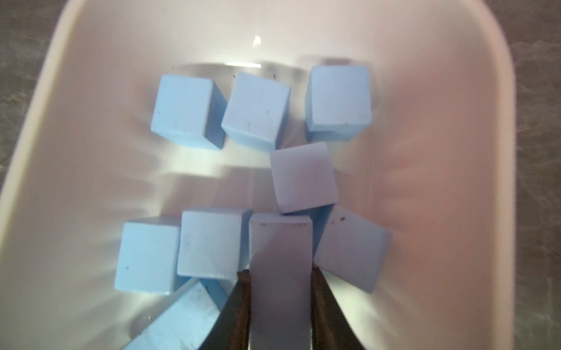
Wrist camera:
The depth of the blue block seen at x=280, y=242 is 3.4 in.
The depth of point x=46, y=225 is 3.0 in.
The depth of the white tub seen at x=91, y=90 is 3.3 in.
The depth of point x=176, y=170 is 5.1 in.
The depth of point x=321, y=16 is 3.7 in.
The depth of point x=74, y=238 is 3.4 in.
